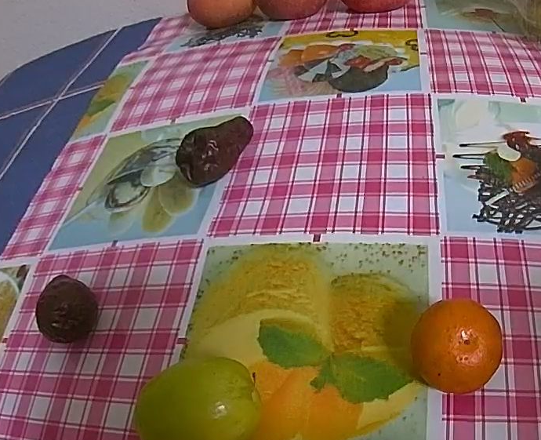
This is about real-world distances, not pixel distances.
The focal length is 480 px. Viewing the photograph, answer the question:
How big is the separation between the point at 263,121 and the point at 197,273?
13.0 cm

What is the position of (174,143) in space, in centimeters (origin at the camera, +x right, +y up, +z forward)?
(-6.9, 5.8, 34.6)

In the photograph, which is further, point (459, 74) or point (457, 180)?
point (459, 74)

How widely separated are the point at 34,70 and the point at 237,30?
324mm

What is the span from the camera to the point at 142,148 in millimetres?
355

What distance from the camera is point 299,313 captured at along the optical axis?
0.221 metres

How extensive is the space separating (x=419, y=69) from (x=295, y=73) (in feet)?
0.300

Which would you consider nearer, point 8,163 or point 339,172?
point 339,172

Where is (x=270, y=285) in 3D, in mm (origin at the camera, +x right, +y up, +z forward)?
(0, -32, 236)

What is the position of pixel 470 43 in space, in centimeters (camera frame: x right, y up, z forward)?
(15.6, 15.8, 36.1)

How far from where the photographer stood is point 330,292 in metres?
0.224

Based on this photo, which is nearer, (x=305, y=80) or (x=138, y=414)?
(x=138, y=414)

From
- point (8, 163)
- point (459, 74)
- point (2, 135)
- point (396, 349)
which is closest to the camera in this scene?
point (396, 349)

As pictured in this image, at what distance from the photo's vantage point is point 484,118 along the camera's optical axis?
11.32 inches

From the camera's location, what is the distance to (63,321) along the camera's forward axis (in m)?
0.227

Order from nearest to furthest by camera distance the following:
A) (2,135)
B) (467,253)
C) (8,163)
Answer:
(467,253) → (8,163) → (2,135)

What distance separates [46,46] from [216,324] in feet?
1.954

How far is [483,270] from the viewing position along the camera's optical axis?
0.698 ft

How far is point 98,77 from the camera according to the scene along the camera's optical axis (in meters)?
0.494

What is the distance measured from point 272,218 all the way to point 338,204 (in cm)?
3.7

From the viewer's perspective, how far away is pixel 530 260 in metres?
0.211

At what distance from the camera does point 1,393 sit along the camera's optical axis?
0.236m

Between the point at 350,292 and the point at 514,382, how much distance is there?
86 mm
